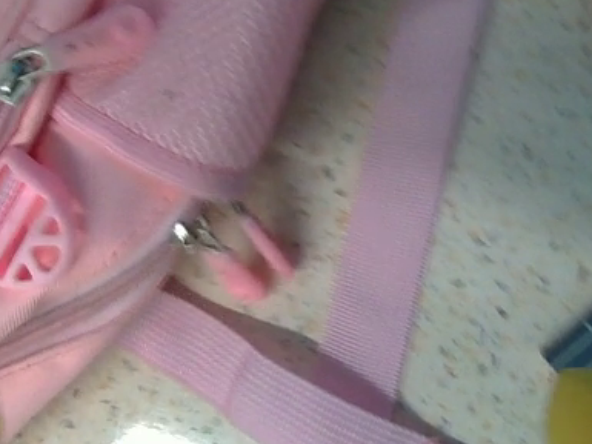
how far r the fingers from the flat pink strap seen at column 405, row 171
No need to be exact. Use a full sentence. Right now, the flat pink strap seen at column 405, row 171 is 4 inches from the gripper tips.
